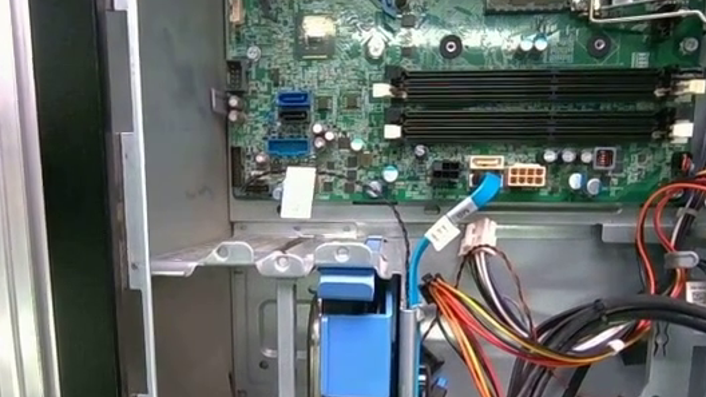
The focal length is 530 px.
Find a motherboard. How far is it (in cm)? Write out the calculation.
Position in the image: (405, 74)
Opposite edges: (227, 77), (701, 77)
Span in the image = 701 - 227 = 474 px
Actual span ≈ 23.6 cm
Depth = focal length · actual span / span in the image = 530 · 23.6 / 474 = 26.4 cm
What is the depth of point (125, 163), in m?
0.148
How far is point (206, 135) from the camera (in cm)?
26.6
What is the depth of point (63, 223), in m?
0.146
